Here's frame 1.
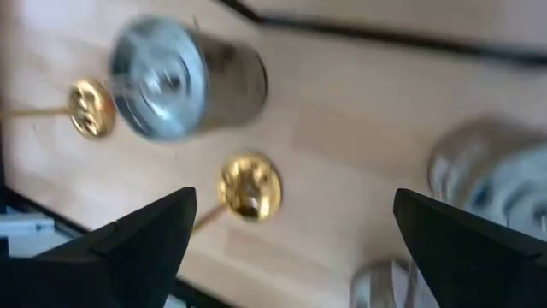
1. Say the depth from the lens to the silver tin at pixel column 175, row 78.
Approx. 16.4 cm.
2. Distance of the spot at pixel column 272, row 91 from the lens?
Approx. 23.4 cm.
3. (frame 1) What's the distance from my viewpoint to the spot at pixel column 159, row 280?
Approx. 8.0 cm.
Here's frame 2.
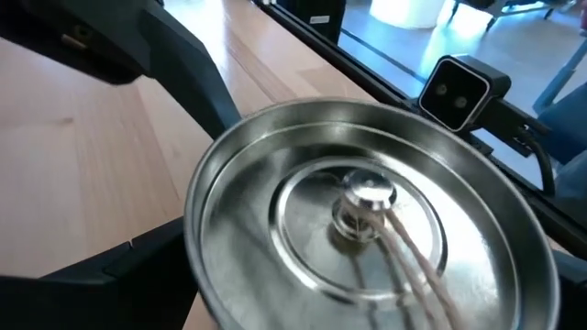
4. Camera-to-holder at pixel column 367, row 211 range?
Approx. 7.6 cm.
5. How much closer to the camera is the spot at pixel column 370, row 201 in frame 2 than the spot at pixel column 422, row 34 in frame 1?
11.3 cm.
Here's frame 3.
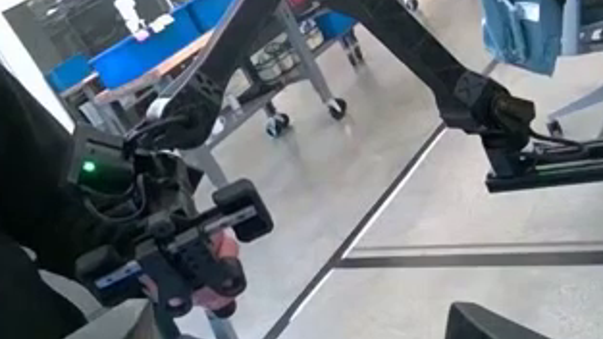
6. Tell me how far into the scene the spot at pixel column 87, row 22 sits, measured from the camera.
Approx. 509.1 cm.
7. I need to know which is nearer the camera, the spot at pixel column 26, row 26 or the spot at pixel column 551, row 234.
The spot at pixel column 551, row 234.
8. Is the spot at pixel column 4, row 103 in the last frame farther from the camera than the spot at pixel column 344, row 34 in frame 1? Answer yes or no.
Yes.
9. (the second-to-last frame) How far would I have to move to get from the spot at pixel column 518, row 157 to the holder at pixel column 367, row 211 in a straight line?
Approx. 21.7 cm.
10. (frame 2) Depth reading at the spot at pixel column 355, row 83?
Approx. 29.6 cm.
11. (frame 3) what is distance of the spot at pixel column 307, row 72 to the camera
Approx. 431.8 cm.
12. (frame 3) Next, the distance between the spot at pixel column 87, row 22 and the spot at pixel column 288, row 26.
Approx. 186.6 cm.
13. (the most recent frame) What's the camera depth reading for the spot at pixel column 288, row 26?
Approx. 427.2 cm.
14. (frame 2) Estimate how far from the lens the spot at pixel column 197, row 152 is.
Approx. 20.1 cm.
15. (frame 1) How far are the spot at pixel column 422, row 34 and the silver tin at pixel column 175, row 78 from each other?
Approx. 16.6 cm.
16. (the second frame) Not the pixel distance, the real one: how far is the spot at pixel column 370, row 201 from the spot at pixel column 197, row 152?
Approx. 15.4 cm.
